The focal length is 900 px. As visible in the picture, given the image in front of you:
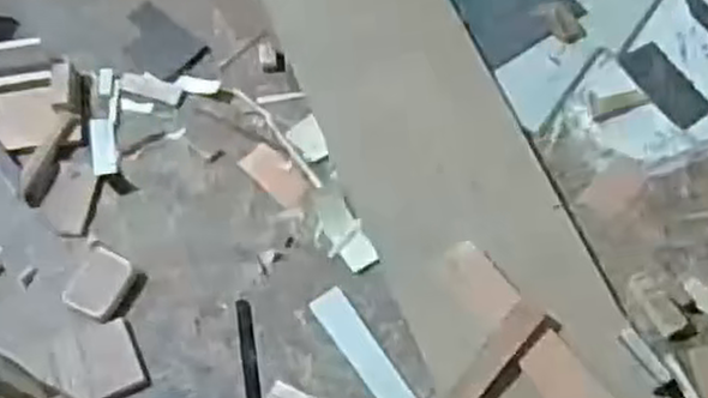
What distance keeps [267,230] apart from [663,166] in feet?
1.140

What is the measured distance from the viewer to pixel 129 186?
2.528ft

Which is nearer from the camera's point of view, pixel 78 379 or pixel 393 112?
pixel 78 379

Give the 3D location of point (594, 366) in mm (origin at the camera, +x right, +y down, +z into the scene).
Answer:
(183, 127, 683)

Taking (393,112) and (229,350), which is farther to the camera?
(393,112)

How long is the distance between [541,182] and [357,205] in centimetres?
15.5

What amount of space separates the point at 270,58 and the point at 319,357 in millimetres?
286

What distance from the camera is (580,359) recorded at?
0.686m

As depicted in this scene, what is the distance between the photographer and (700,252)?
29.47 inches

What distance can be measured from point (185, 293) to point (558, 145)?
1.126ft

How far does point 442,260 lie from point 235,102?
23.8cm

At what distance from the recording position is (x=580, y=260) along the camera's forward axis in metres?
0.722

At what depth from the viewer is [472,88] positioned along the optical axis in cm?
79.6

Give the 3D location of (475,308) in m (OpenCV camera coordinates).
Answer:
(0.094, 0.085, 0.696)

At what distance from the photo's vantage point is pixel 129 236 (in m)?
0.749

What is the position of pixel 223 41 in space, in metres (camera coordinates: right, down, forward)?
(-0.120, -0.146, 0.835)

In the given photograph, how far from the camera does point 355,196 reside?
76.2 cm

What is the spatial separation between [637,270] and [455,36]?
10.32 inches

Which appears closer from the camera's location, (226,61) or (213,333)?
(213,333)

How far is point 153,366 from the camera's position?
2.282 ft

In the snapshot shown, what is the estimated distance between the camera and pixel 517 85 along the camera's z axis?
0.809 m
